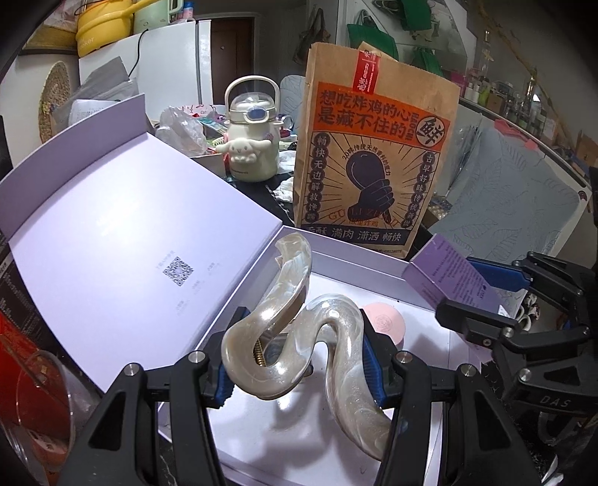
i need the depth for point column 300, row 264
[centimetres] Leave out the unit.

11.5

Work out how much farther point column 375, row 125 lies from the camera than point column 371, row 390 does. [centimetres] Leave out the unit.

10.3

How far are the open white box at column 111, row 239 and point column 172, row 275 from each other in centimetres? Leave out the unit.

6.5

